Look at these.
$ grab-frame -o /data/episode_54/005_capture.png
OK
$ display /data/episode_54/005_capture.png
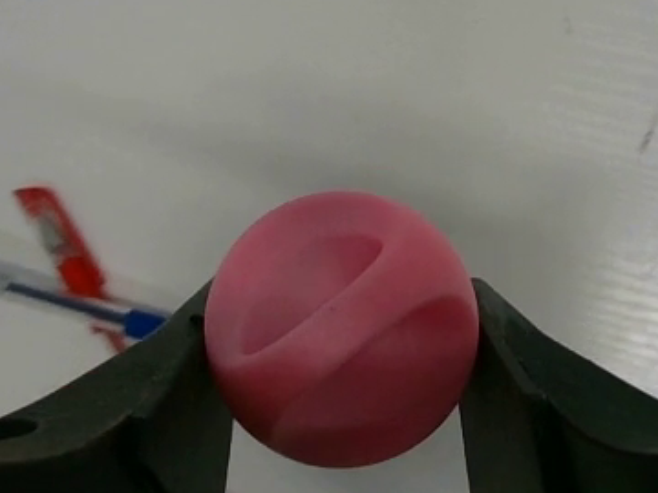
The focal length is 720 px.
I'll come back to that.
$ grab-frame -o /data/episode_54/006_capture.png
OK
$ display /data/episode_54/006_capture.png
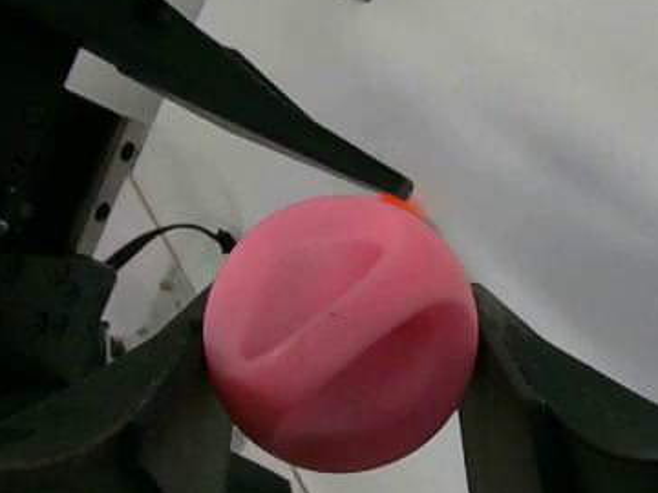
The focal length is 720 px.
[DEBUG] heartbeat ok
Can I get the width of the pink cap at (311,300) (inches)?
It measures about 1.7 inches.

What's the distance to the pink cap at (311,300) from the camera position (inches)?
4.3 inches, roughly.

